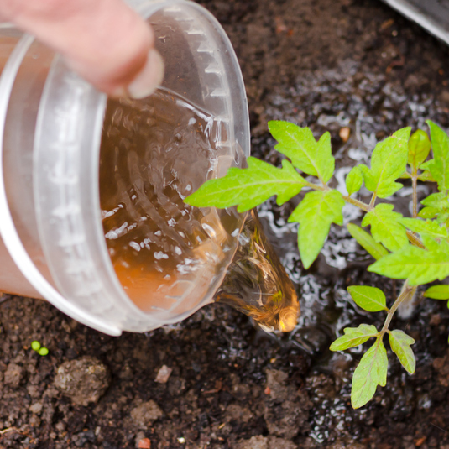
How far into the scene is the green leaf located at (x=248, y=186), counting from the camera?
304 mm.
Is it the surface at (x=101, y=378) or the surface at (x=17, y=155) that's farther from the camera?
The surface at (x=101, y=378).
Depth of the surface at (x=90, y=408) from the viewer?
419 mm.
How far is the surface at (x=216, y=227) from me, looking through this camera?
387 mm.
how far is it the green leaf located at (x=248, y=186) to the surface at (x=90, y=408)
171 mm.
